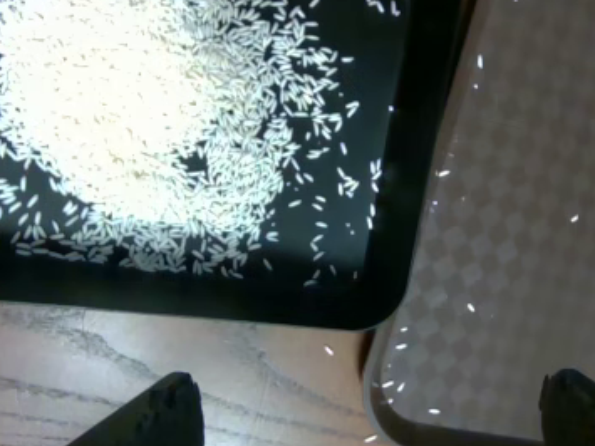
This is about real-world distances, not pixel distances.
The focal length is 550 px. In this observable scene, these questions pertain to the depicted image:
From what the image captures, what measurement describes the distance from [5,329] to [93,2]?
0.15 m

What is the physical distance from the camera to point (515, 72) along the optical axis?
0.29 m

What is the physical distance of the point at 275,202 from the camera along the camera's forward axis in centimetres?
27.9

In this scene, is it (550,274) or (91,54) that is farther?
(550,274)

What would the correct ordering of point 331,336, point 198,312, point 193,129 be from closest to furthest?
point 198,312
point 193,129
point 331,336

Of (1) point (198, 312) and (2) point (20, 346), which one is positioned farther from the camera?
(2) point (20, 346)

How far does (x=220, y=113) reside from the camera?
26.7 cm

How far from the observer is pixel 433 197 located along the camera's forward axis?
0.29 m

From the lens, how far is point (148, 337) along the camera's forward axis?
28.3 cm

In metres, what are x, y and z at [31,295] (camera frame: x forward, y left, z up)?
(0.237, 0.107, -0.029)

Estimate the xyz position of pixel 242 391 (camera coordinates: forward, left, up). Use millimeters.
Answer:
(297, 28, -89)

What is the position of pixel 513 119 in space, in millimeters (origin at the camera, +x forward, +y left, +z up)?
(294, -122, 58)

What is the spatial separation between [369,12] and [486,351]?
0.20 m

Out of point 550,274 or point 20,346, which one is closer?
point 20,346

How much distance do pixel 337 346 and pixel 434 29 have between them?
17.5 cm

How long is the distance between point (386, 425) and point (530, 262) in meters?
0.13

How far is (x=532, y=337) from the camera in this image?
1.045ft

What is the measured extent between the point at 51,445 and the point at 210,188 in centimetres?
14.8

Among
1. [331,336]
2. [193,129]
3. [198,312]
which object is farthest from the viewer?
[331,336]

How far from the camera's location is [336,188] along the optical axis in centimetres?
28.3

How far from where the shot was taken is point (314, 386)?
30.3cm

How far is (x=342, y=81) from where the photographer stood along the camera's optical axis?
27.5 cm
